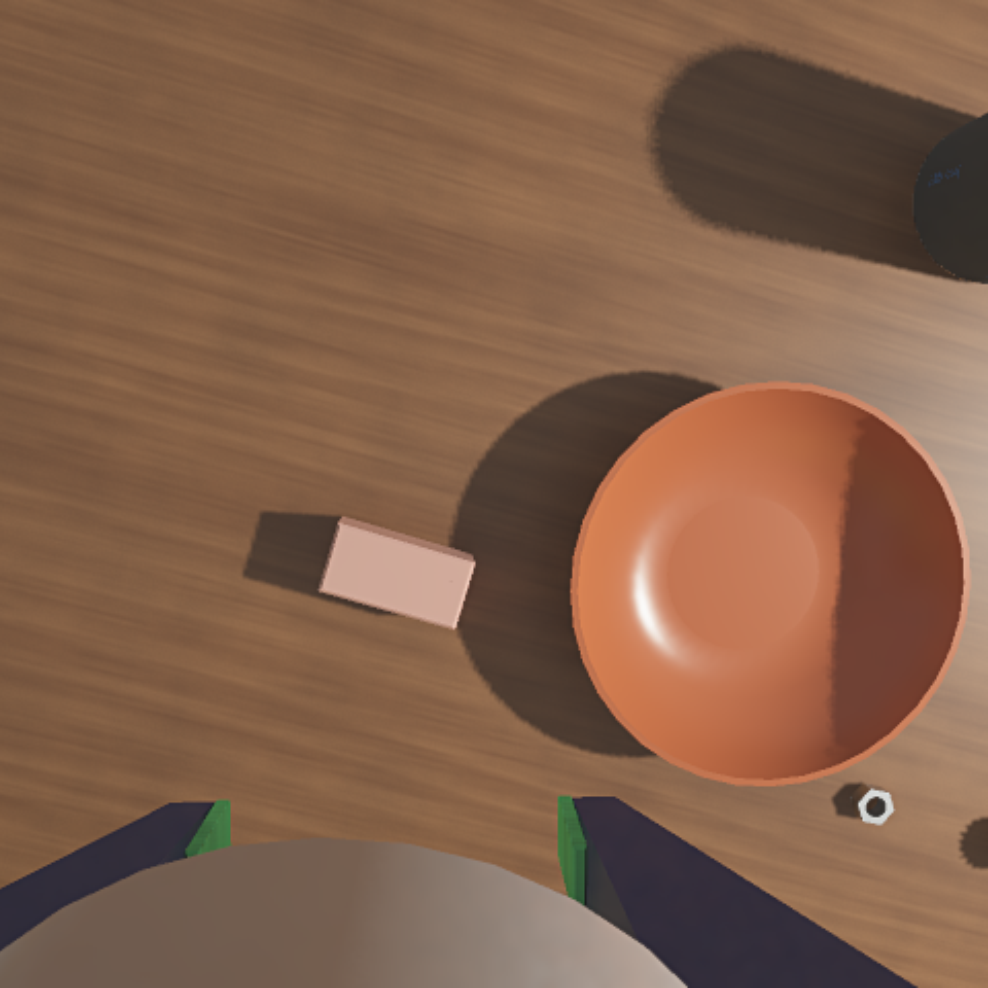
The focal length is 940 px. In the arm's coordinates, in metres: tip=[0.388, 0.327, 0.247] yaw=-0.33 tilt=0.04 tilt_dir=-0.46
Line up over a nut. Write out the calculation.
Nut: at (881, 803)
Going straight down, the gripper lands at: (405, 579)
Error right in the picture ≈ 0.228 m
Error up in the picture ≈ -0.117 m
Picture right, in the arm's axes = (cos(yaw), sin(yaw)) = (cos(-0.33), sin(-0.33)) = (0.946, -0.324)
Picture up, in the arm's axes = (-sin(yaw), cos(yaw)) = (0.324, 0.946)
Move = error right × picture right + error up × picture up = 0.228 × (0.946, -0.324) + (-0.117) × (0.324, 0.946) = (0.178, -0.185) m
New position = tip + move = (0.388, 0.327) + (0.178, -0.185) = (0.566, 0.142) m
Distance to move = √(0.178² + (-0.185)²) = 0.257 m
Lined up before moving (within 0.02 m)? 0.257 ≥ 0.02, so no
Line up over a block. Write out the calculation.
Block: at (398, 573)
Going straight down, the gripper lands at: (405, 579)
Error right in the picture ≈ -0.003 m
Error up in the picture ≈ 0.003 m
Picture right, in the arm's axes = (cos(yaw), sin(yaw)) = (cos(-0.33), sin(-0.33)) = (0.946, -0.324)
Picture up, in the arm's axes = (-sin(yaw), cos(yaw)) = (0.324, 0.946)
Move = error right × picture right + error up × picture up = -0.003 × (0.946, -0.324) + 0.003 × (0.324, 0.946) = (-0.002, 0.004) m
New position = tip + move = (0.388, 0.327) + (-0.002, 0.004) = (0.386, 0.331) m
Distance to move = √((-0.002)² + 0.004²) = 0.004 m
Lined up before moving (within 0.02 m)? 0.004 < 0.02, so yes
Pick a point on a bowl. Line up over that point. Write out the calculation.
Bowl: at (770, 583)
Going straight down, the gripper lands at: (405, 579)
Error right in the picture ≈ 0.171 m
Error up in the picture ≈ -0.009 m
Picture right, in the arm's axes = (cos(yaw), sin(yaw)) = (cos(-0.33), sin(-0.33)) = (0.946, -0.324)
Picture up, in the arm's axes = (-sin(yaw), cos(yaw)) = (0.324, 0.946)
Move = error right × picture right + error up × picture up = 0.171 × (0.946, -0.324) + (-0.009) × (0.324, 0.946) = (0.159, -0.064) m
New position = tip + move = (0.388, 0.327) + (0.159, -0.064) = (0.547, 0.263) m
Distance to move = √(0.159² + (-0.064)²) = 0.171 m
Lined up before moving (within 0.02 m)? 0.171 ≥ 0.02, so no
